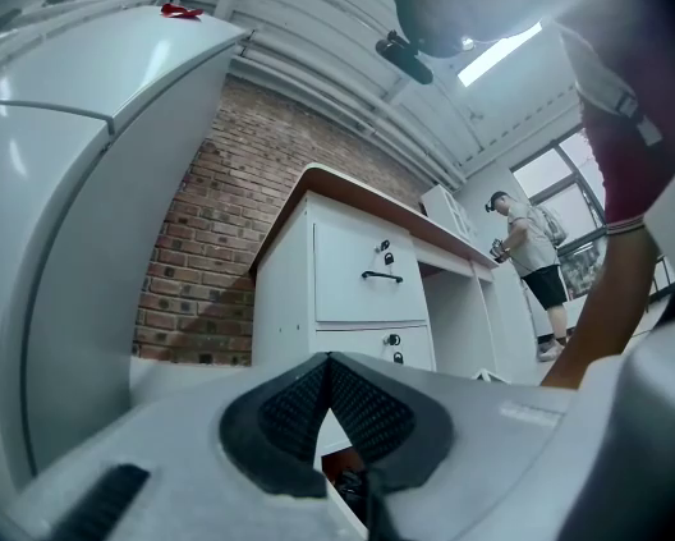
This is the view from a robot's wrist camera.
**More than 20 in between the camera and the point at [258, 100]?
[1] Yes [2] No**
1

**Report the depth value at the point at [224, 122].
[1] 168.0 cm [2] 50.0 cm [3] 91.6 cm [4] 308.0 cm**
3

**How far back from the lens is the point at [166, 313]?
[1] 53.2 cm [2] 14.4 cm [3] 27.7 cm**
1

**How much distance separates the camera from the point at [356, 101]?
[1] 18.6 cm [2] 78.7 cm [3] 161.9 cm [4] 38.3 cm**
3

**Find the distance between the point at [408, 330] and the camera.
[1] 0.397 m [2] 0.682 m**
1

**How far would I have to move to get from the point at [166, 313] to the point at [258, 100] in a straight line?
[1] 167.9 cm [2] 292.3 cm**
1

